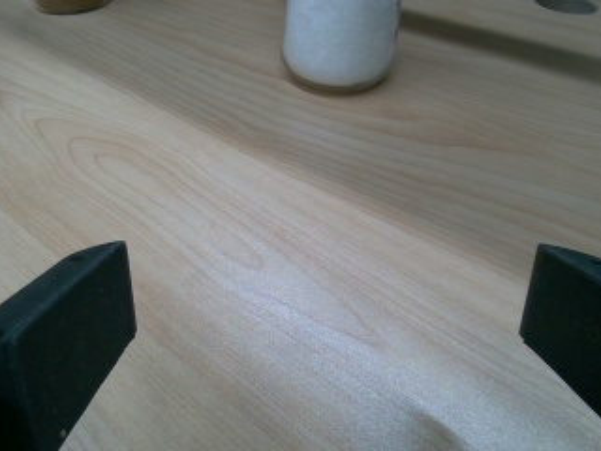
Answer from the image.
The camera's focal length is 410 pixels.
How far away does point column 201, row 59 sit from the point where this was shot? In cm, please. 28.8 centimeters.
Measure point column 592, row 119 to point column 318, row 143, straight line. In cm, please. 16.5 centimeters.
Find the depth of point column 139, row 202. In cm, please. 19.0 centimeters.
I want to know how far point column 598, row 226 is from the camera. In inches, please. 7.4 inches.
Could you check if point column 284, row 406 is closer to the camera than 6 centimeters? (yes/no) No.
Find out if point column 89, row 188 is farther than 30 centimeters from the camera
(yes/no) No.
